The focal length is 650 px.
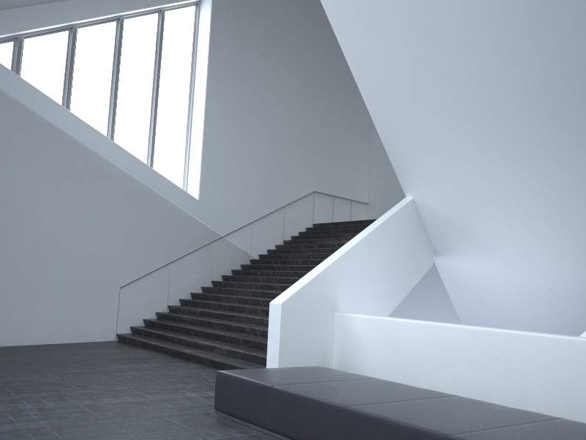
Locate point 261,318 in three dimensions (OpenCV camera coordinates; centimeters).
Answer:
(-64, 199, 1327)

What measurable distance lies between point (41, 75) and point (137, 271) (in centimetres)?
515

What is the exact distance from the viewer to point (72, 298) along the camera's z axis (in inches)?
586

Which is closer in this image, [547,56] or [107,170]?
[547,56]

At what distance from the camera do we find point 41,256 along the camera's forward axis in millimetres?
14313

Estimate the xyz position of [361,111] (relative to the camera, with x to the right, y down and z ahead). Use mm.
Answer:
(2603, -4097, 24380)

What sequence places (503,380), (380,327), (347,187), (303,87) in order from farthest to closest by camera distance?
(347,187) → (303,87) → (380,327) → (503,380)

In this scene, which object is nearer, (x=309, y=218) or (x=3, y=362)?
(x=3, y=362)

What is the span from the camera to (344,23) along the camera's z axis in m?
11.9

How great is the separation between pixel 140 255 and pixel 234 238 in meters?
3.37

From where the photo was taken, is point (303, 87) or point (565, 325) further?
point (303, 87)

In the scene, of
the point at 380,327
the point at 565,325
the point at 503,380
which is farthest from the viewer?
the point at 565,325

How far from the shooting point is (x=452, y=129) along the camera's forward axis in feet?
39.3

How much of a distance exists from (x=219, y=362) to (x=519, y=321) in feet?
27.7

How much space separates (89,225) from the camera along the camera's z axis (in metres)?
15.3

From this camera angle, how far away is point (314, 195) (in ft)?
72.2

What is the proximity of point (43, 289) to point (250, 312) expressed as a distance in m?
4.53

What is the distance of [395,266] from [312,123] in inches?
351

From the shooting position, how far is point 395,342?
34.4 ft

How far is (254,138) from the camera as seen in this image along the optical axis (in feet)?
64.6

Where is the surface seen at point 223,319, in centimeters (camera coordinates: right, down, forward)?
(-155, 222, 1462)

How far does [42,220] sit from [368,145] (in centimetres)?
1359

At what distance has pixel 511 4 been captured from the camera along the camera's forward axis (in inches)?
343
